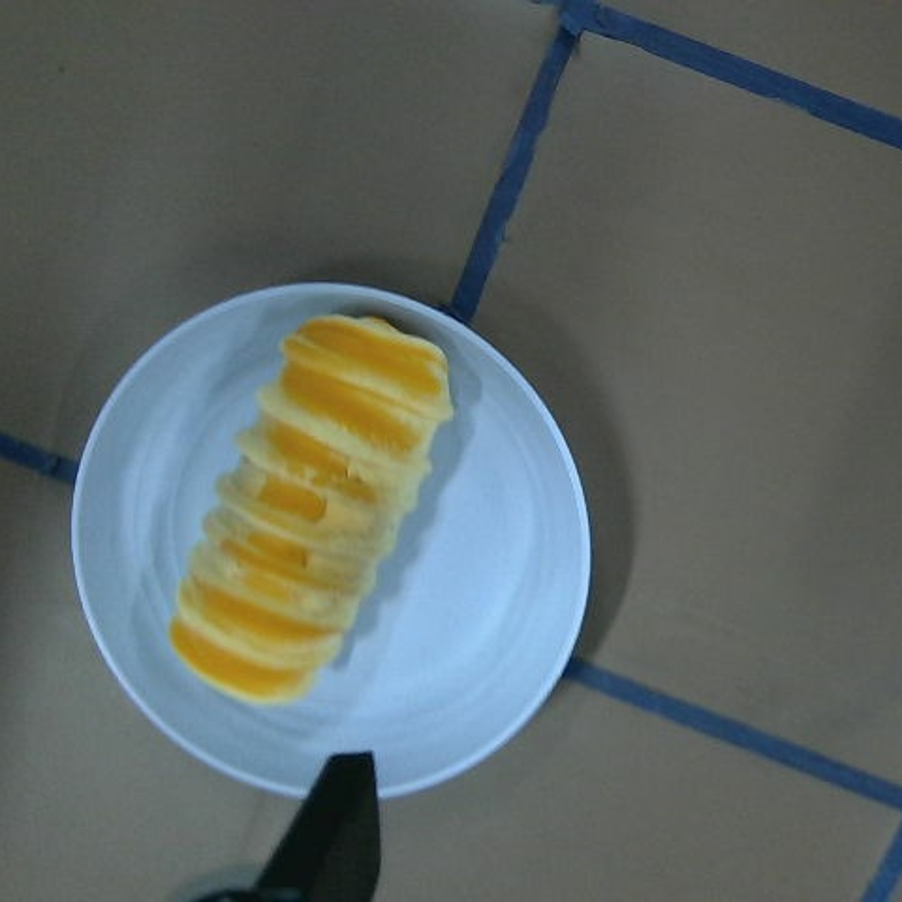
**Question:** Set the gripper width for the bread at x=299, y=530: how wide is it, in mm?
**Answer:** Close to 62 millimeters.

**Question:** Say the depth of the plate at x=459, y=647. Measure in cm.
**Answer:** The plate at x=459, y=647 sits about 34.8 centimeters away.

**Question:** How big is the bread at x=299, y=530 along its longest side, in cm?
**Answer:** I make the bread at x=299, y=530 about 14.6 centimeters.

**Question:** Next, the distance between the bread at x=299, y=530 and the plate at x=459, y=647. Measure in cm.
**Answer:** Close to 8.4 centimeters.

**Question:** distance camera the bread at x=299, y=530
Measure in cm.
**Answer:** Roughly 30.3 centimeters.

